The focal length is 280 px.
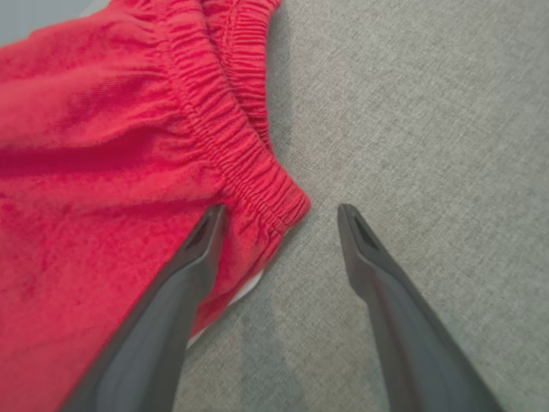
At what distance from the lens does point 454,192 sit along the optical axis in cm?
11.7

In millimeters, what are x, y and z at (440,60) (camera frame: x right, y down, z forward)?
(82, -71, 134)

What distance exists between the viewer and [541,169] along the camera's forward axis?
0.375ft

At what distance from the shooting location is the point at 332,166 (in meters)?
0.130

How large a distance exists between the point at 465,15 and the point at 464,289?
0.449 feet

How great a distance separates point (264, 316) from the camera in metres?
0.119

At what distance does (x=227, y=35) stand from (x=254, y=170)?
0.061 meters

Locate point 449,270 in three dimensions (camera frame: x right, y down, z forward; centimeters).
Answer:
(6.9, 2.6, 11.1)

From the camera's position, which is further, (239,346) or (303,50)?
(303,50)

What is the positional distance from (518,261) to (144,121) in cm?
15.5

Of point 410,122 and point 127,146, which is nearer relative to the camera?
point 127,146

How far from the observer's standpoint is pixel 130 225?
4.26 inches

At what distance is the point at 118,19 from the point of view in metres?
0.104

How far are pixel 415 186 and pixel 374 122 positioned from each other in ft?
0.117

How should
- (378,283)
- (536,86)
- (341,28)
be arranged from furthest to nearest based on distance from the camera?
(341,28), (536,86), (378,283)

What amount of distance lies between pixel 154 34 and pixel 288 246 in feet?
0.335

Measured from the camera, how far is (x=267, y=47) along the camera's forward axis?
0.160 metres

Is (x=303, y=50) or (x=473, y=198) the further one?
(x=303, y=50)

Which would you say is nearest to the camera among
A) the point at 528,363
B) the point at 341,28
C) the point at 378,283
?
the point at 378,283

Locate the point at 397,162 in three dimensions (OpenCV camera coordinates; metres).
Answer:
(0.055, -0.019, 0.124)

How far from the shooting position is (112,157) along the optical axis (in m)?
0.107

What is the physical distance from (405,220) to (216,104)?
9.0 centimetres

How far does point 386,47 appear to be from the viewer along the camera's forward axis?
142 mm
